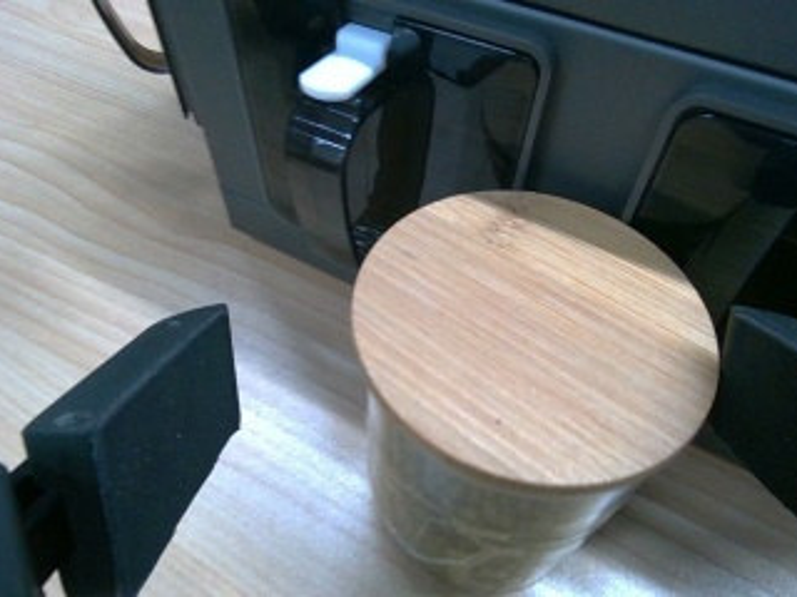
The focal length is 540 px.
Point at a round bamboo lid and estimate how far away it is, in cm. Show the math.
Location: (534, 334)
Edge pixels: (354, 340), (713, 340)
Span in pixels = 713 - 354 = 359 px
Real span ≈ 6.2 cm
Distance from the camera = focal length · real span / span in pixels = 540 · 6.2 / 359 = 9.3 cm
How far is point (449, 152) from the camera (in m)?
0.133
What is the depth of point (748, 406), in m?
0.079
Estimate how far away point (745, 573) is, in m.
0.150
